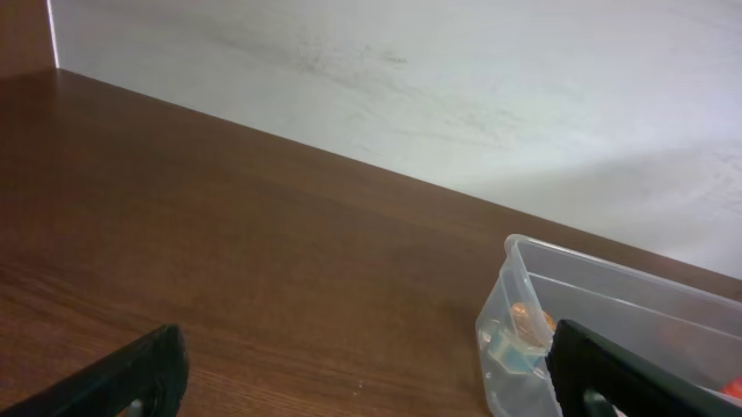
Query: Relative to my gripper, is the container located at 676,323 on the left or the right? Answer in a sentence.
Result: In this image, the container located at 676,323 sits on the gripper's right.
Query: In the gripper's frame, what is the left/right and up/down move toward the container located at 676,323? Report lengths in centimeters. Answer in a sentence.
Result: Aligning the claw with the container located at 676,323 in the gripper's own frame takes 28.8 cm to the right and 18.1 cm down.
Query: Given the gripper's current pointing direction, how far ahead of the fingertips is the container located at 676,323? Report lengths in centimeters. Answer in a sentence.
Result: The container located at 676,323 lies ahead of the gripper tips, along the gripper axis, by 19.9 cm.
